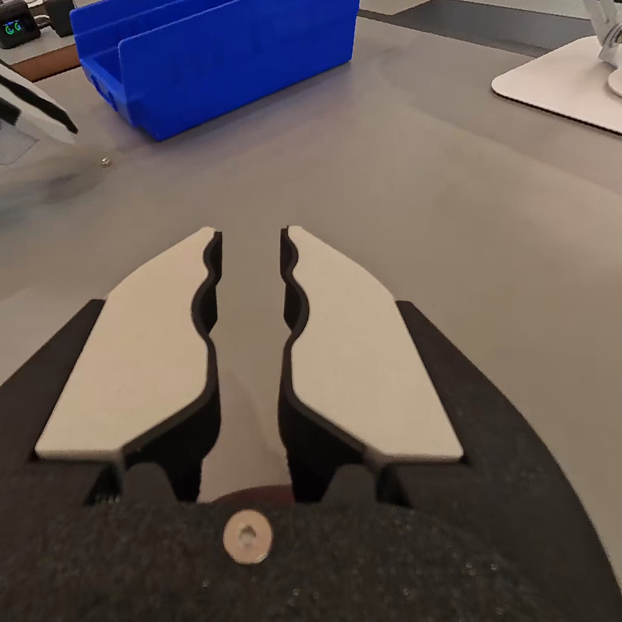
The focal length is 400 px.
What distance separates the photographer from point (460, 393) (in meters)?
0.080

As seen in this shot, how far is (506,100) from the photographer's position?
1.230 feet

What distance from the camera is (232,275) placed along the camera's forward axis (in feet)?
0.862

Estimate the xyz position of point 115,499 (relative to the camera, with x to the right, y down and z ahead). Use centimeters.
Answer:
(-3.2, 3.0, 6.5)

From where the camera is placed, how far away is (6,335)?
0.241 m

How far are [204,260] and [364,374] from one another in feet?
0.171

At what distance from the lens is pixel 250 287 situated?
256 millimetres

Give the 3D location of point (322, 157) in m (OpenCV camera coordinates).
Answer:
(0.009, -0.138, 0.341)

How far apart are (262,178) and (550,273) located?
0.215 metres

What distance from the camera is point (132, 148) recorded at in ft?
1.255

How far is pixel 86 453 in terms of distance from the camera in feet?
0.200

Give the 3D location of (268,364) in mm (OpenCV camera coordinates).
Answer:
(-25, 27, 222)

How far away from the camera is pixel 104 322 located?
82 mm

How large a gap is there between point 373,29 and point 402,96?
21.8 cm

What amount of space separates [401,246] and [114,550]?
247 mm

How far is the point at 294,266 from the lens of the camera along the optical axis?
0.105m
